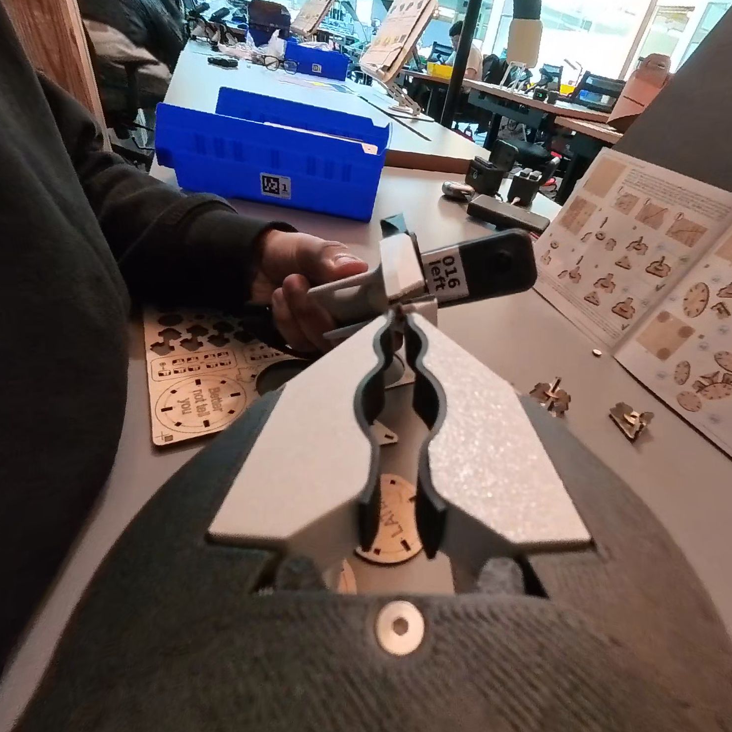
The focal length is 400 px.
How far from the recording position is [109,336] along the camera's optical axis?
0.26 m

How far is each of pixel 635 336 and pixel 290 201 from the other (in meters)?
0.46

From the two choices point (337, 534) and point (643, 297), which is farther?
point (643, 297)

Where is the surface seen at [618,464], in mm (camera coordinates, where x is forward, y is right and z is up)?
(278, 186, -71)

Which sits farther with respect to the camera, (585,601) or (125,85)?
(125,85)

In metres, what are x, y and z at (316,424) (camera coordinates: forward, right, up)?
(0.087, -0.010, -0.012)

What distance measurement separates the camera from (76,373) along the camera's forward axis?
22.6 centimetres

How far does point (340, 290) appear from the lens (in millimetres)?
200

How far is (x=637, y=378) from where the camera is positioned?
357 mm

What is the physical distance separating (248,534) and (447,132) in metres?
1.30

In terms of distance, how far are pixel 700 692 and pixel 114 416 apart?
0.877 feet

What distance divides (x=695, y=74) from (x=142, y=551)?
0.60 m

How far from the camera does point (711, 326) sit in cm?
31.1

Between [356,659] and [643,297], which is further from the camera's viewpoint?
[643,297]

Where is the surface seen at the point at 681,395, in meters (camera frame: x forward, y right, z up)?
(0.325, 0.277, -0.024)

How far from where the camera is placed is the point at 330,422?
8.8 centimetres

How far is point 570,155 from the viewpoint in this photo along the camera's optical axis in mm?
2561

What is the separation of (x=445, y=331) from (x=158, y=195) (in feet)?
0.88

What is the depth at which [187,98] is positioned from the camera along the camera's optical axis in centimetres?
89.9

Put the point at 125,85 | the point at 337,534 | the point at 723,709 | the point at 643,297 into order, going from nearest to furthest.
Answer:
the point at 723,709 < the point at 337,534 < the point at 643,297 < the point at 125,85

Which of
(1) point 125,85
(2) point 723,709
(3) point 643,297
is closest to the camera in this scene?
(2) point 723,709

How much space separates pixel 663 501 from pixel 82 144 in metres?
0.51

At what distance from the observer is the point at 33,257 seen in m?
0.21
